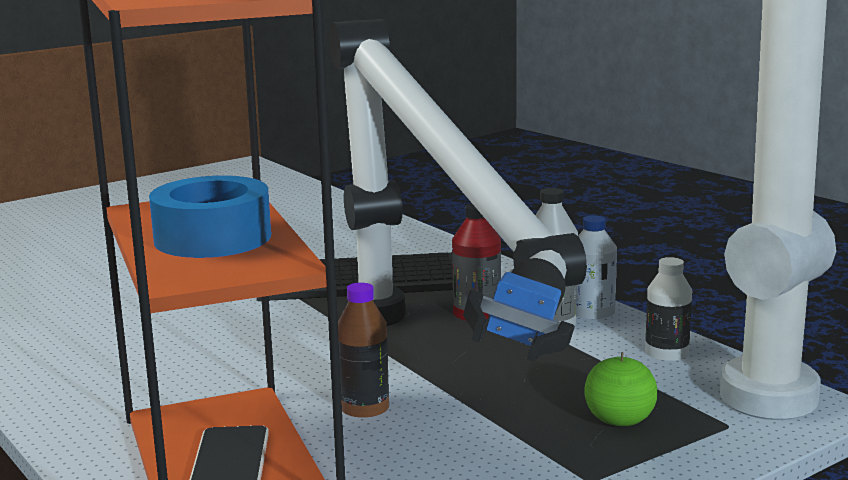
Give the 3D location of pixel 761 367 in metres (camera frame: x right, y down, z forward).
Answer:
(0.381, 0.144, 1.341)

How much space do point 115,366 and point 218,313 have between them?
200 mm

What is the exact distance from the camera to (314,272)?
1.07 m

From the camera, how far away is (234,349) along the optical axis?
61.05 inches

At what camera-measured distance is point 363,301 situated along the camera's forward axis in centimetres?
133.1

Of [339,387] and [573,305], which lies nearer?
[339,387]

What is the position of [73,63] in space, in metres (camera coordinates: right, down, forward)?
(-0.655, -0.330, 2.218)

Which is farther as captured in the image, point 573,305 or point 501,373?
point 573,305

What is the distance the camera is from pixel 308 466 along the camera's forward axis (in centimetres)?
123.2

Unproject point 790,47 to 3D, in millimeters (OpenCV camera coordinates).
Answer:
(378, -198, 1224)

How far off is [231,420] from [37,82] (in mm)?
1104

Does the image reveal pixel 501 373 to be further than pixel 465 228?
No

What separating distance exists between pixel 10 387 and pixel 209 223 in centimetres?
50.6

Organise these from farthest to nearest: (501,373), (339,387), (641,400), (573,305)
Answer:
1. (573,305)
2. (501,373)
3. (641,400)
4. (339,387)

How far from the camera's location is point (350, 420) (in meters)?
1.36

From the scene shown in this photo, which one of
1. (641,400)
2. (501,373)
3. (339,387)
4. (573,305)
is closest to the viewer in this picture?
(339,387)

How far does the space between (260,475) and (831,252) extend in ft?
2.19

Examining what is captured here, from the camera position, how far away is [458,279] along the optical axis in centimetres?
161.5

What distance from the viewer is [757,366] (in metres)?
1.34

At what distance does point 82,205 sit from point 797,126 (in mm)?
1382

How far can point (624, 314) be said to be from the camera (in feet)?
5.36

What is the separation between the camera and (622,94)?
555.6 centimetres

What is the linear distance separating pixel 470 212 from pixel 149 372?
0.65 metres
